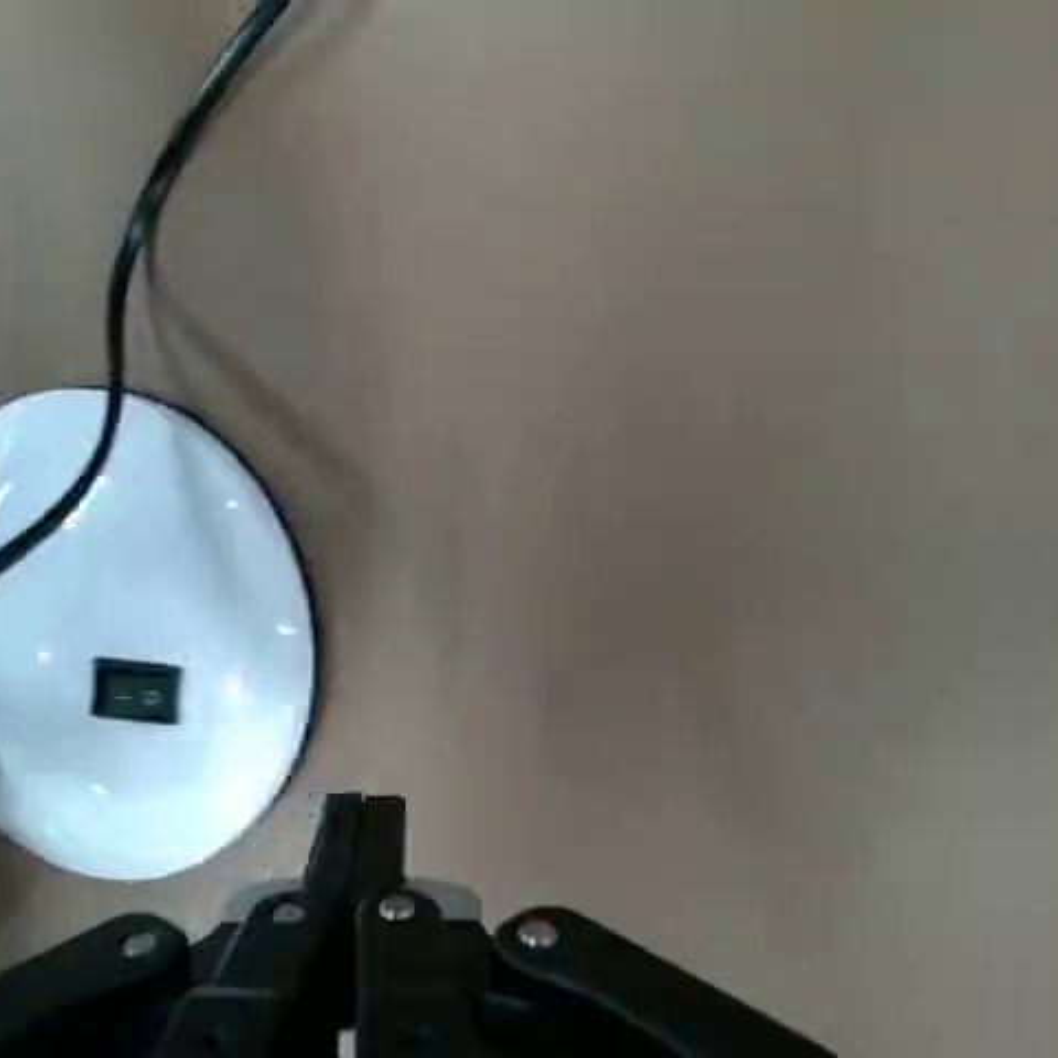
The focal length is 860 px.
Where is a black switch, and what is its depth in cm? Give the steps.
Position in the image: (137, 693)
Edge pixels: (134, 719), (139, 662)
Apparent size = sqrt((139 - 134)^2 + (719 - 662)^2) = 57 px
True size ≈ 1.6 cm
Depth = focal length * true size / apparent size = 860 * 1.6 / 57 = 24.1 cm
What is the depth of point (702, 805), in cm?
19.3
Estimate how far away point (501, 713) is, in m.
0.208
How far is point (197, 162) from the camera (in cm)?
22.4
